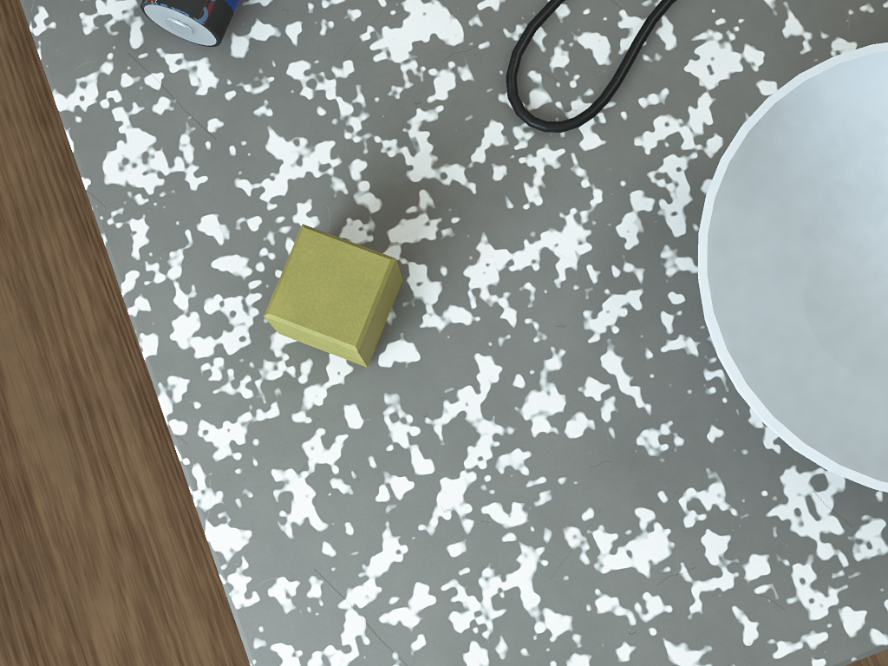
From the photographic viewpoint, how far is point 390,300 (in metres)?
0.501

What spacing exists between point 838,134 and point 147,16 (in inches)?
10.47

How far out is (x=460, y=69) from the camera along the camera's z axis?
52.7 centimetres

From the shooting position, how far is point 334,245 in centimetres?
47.9

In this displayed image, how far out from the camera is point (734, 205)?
1.570 feet

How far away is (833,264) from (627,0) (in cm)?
13.1

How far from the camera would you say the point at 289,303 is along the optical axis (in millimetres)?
476

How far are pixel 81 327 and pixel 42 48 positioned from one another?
0.895m

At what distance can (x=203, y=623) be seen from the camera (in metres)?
1.336

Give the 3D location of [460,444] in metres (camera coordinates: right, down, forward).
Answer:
(0.006, 0.041, 0.500)

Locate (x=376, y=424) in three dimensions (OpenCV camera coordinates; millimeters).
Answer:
(-25, 34, 503)

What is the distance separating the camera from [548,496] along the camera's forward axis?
0.495m

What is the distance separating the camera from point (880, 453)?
47.0cm

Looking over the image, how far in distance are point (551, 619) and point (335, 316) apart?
0.134 metres

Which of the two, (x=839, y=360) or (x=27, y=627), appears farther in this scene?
(x=27, y=627)

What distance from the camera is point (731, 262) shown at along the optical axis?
19.04 inches

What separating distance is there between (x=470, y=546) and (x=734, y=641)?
3.95 inches

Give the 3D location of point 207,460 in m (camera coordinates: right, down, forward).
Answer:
(-0.088, 0.048, 0.503)

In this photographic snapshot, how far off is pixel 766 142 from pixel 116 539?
3.355ft

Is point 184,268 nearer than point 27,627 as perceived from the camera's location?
Yes
